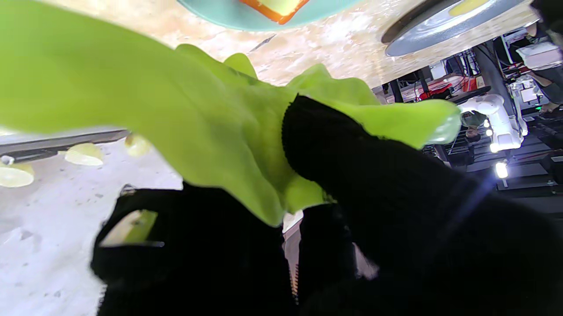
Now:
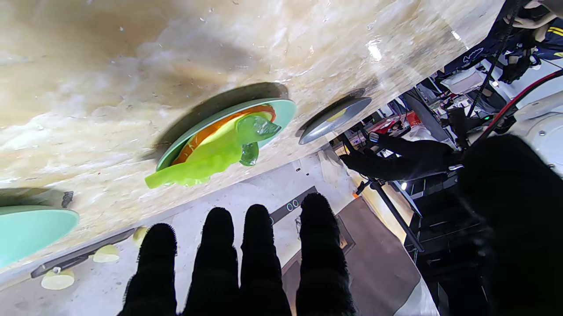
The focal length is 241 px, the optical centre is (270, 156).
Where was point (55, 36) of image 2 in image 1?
out of view
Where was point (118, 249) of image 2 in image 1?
[103, 151]
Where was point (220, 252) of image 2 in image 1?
on the gripper
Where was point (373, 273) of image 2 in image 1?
hidden
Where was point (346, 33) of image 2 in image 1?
out of view
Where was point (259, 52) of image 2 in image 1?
out of view
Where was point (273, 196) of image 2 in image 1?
hidden
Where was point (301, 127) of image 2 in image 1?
[403, 15]
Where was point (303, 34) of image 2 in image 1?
out of view
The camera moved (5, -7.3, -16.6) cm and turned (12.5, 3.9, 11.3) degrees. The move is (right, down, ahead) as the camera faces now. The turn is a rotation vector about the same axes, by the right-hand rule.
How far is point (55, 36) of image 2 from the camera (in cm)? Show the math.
Same point in image 1: out of view, so can't triangulate
Depth ~ 10.2 cm
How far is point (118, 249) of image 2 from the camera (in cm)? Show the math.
Same point in image 1: (103, 151)
Lens distortion: small
With the camera's turn undone = (103, 151) rotated by (-12.5, -3.9, -11.3) degrees = (79, 243)
Shift in x = 79 - 118 = -39 px
Pixels from centre = 79 - 270 = -191 px
Depth = (focal length * move right - pixels from centre * move ahead) / shift = (241 * 5 - (-191) * (-16.6)) / (-39) = (1205 - 3170.6) / (-39) = -1965.6 / (-39) = 50.4 cm
